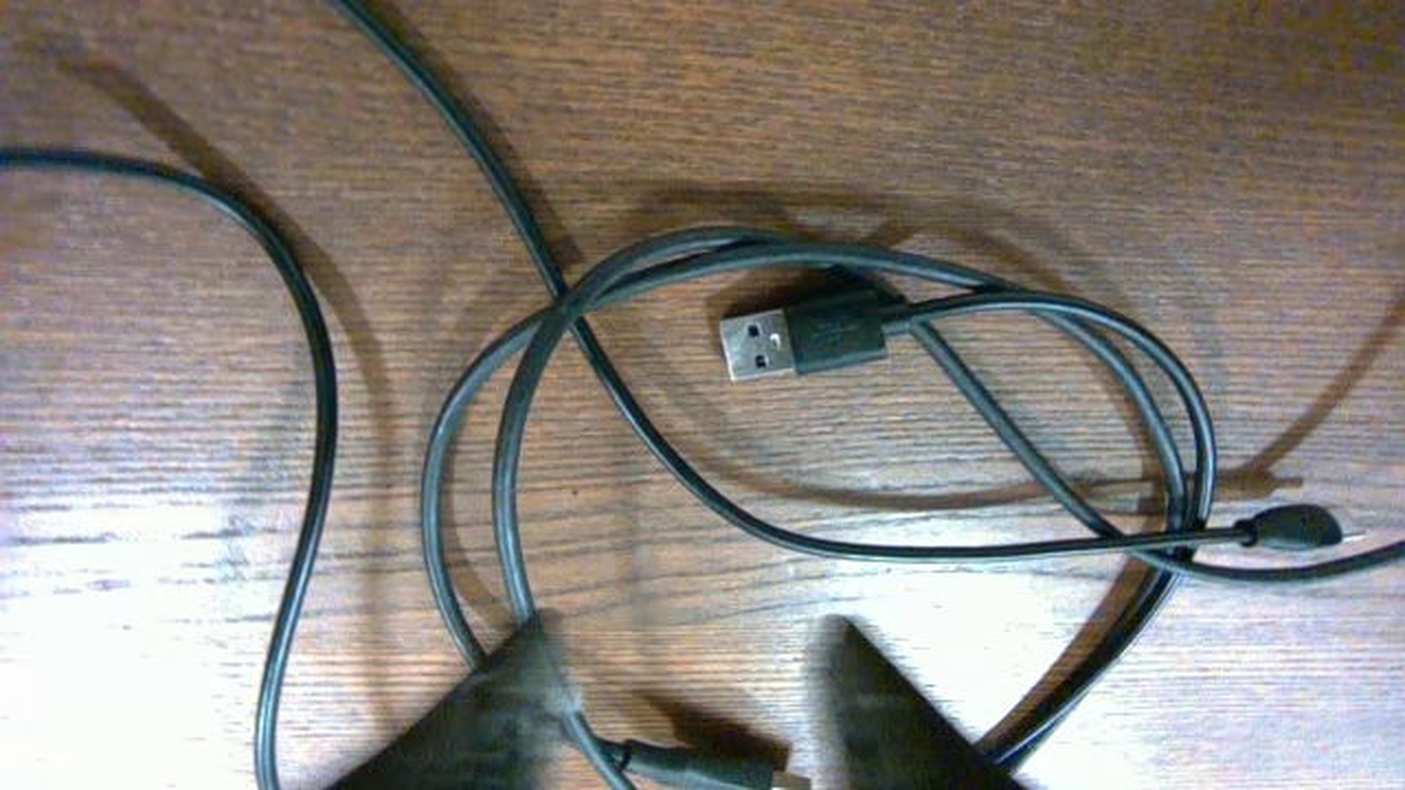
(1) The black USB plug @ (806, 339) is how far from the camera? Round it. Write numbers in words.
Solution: thirteen centimetres
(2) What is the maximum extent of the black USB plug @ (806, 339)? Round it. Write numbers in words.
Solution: three centimetres
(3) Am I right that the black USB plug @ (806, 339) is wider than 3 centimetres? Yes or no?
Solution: no
